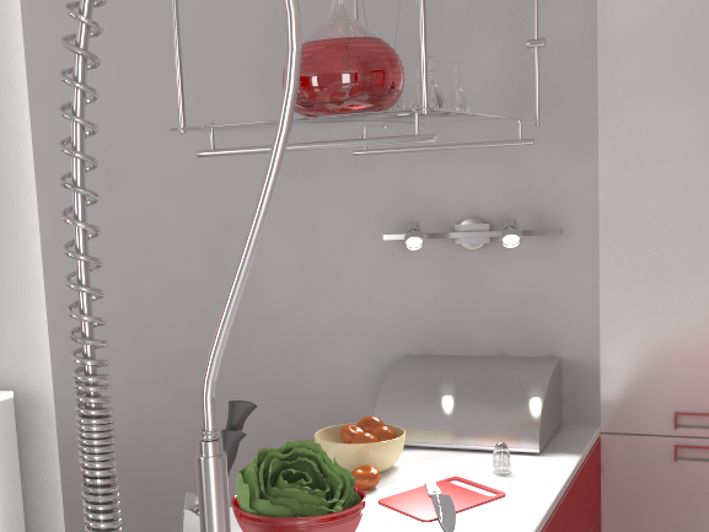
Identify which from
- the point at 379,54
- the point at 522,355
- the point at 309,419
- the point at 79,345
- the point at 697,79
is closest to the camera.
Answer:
the point at 379,54

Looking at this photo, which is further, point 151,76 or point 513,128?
point 151,76

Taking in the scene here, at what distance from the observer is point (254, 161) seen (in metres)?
3.01

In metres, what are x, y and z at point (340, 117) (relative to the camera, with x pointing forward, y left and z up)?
(1.75, 0.02, 0.23)

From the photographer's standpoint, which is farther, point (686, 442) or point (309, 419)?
point (309, 419)

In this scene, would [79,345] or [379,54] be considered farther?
[79,345]

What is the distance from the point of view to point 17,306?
359 cm

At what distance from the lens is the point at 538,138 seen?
108 inches

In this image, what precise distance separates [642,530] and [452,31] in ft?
4.36

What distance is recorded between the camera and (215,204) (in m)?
3.07

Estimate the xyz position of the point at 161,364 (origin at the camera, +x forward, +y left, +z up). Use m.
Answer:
(3.18, 0.57, -0.29)

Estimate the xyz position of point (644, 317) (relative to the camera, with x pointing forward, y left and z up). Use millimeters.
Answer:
(2704, -697, -128)

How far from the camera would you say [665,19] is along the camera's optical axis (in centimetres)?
263

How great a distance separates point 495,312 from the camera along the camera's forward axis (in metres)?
2.83

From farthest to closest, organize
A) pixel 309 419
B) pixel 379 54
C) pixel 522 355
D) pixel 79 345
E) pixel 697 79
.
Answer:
pixel 79 345
pixel 309 419
pixel 522 355
pixel 697 79
pixel 379 54

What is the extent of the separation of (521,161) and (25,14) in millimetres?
1542

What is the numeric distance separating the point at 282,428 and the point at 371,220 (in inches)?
25.5

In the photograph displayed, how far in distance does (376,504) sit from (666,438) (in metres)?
0.90

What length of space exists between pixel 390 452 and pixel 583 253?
75 centimetres

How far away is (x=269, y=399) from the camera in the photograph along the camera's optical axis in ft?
10.1

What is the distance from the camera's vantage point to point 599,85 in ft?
8.83

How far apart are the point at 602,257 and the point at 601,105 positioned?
14.3 inches

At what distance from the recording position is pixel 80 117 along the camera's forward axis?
3.07 feet
